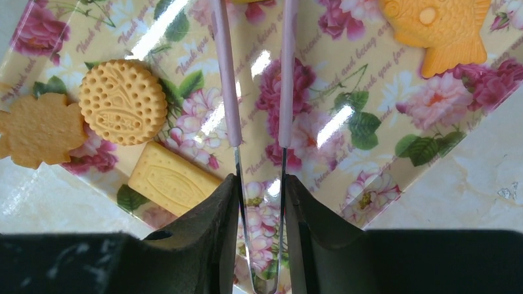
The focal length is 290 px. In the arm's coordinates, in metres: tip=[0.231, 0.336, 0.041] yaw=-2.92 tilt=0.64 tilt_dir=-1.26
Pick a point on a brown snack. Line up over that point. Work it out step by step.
Brown snack: at (41, 130)
Where the gripper would land: (267, 166)
Error right in the picture: about -0.123 m
Error up in the picture: about 0.024 m
Picture right, in the arm's axes = (cos(yaw), sin(yaw)) = (cos(-2.92), sin(-2.92)) = (-0.976, -0.220)
Picture up, in the arm's axes = (-sin(yaw), cos(yaw)) = (0.220, -0.976)
Move = error right * picture right + error up * picture up = -0.123 * (-0.976, -0.220) + 0.024 * (0.220, -0.976) = (0.125, 0.004) m
Target = tip + move = (0.231, 0.336) + (0.125, 0.004) = (0.356, 0.340) m
Length of the move = sqrt(0.125^2 + 0.004^2) = 0.125 m
Already lined up (within 0.02 m)? 0.125 >= 0.02, so no
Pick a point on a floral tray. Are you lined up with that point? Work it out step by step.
Floral tray: at (383, 119)
Where the gripper would land: (267, 166)
Error right in the picture: about 0.064 m
Error up in the picture: about 0.031 m
Picture right, in the arm's axes = (cos(yaw), sin(yaw)) = (cos(-2.92), sin(-2.92)) = (-0.976, -0.220)
Picture up, in the arm's axes = (-sin(yaw), cos(yaw)) = (0.220, -0.976)
Move = error right * picture right + error up * picture up = 0.064 * (-0.976, -0.220) + 0.031 * (0.220, -0.976) = (-0.056, -0.044) m
Target = tip + move = (0.231, 0.336) + (-0.056, -0.044) = (0.175, 0.292) m
Length of the move = sqrt((-0.056)^2 + (-0.044)^2) = 0.071 m
Lined up (within 0.02 m)? 0.071 >= 0.02, so no
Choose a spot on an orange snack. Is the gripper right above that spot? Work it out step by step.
Orange snack: at (433, 10)
Where the gripper would land: (267, 166)
Error right in the picture: about 0.075 m
Error up in the picture: about 0.083 m
Picture right, in the arm's axes = (cos(yaw), sin(yaw)) = (cos(-2.92), sin(-2.92)) = (-0.976, -0.220)
Picture up, in the arm's axes = (-sin(yaw), cos(yaw)) = (0.220, -0.976)
Move = error right * picture right + error up * picture up = 0.075 * (-0.976, -0.220) + 0.083 * (0.220, -0.976) = (-0.055, -0.098) m
Target = tip + move = (0.231, 0.336) + (-0.055, -0.098) = (0.176, 0.238) m
Length of the move = sqrt((-0.055)^2 + (-0.098)^2) = 0.112 m
Lined up (within 0.02 m)? 0.112 >= 0.02, so no
